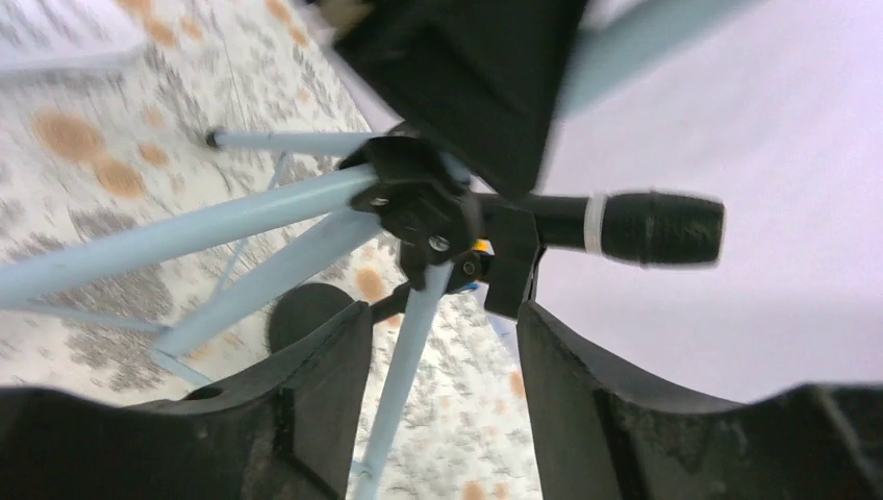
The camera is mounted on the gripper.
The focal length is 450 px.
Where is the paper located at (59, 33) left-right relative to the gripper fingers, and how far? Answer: Left 299 millimetres.
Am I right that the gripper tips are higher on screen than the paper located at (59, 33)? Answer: No.
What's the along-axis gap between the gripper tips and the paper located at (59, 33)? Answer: About 271 millimetres.
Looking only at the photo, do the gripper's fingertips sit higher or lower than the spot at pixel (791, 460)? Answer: Higher.
